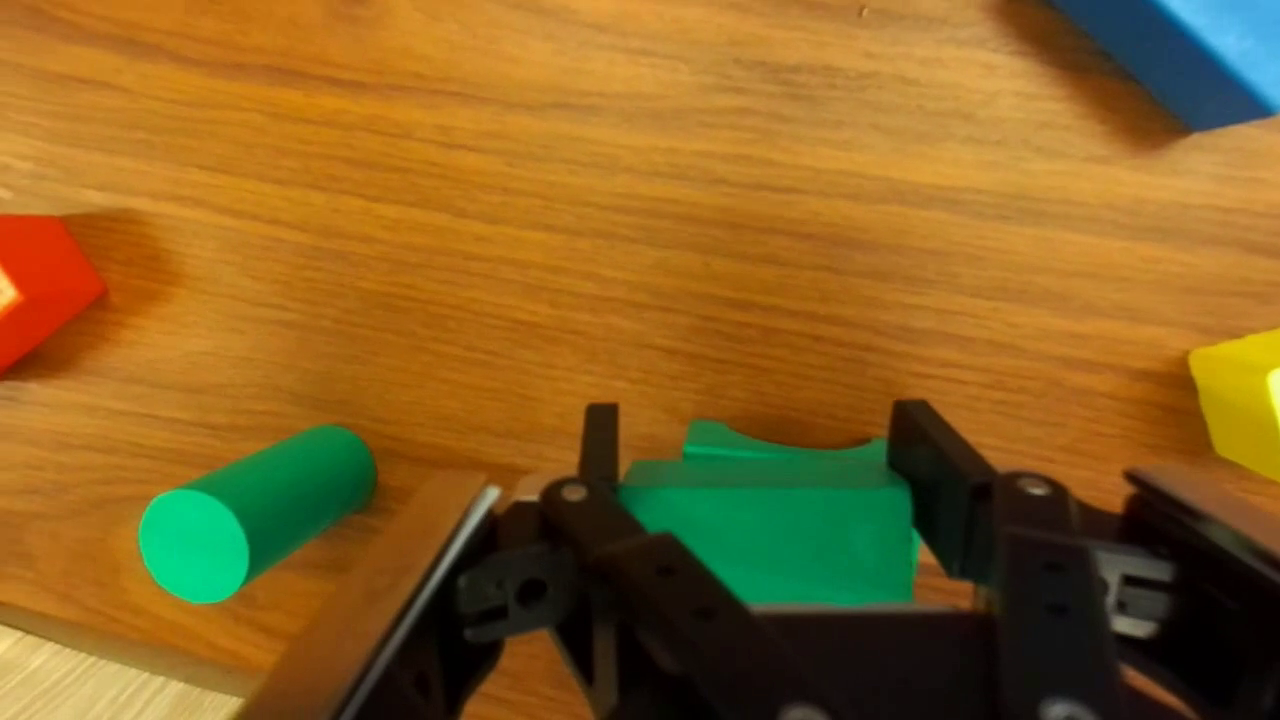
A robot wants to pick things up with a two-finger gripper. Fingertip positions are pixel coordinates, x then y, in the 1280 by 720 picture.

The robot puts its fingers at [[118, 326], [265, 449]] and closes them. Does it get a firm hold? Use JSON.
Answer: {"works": false, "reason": "finger_hits_object"}

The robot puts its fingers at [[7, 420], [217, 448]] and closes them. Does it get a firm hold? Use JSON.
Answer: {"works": false, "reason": "finger_hits_object"}

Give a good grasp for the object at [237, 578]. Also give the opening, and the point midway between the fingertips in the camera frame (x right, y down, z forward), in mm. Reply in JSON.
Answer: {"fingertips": [[224, 425], [317, 582]], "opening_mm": 53, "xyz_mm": [-107, 42, 213]}

